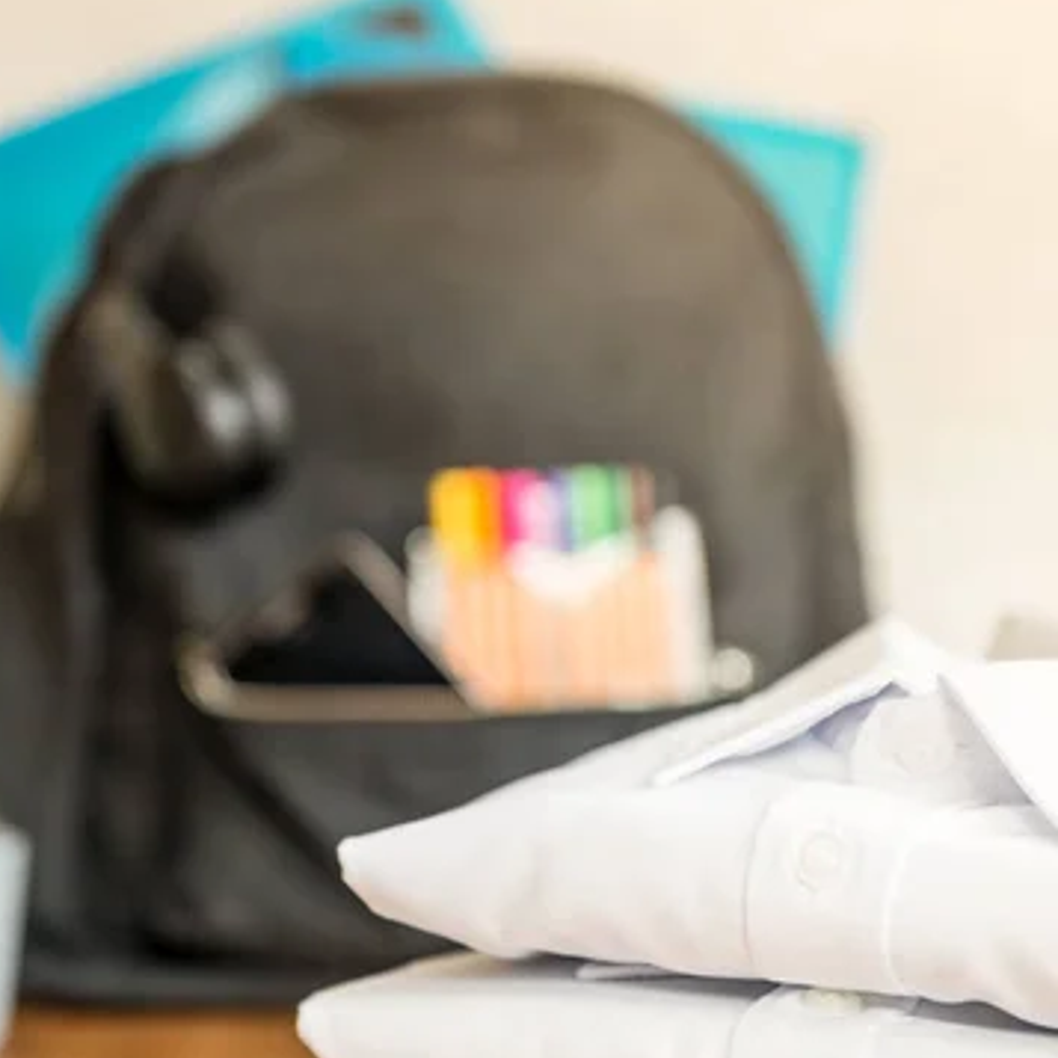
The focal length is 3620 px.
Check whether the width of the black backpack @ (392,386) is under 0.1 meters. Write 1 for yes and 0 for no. 0
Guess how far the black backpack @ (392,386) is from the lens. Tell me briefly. Around 1.25 meters.
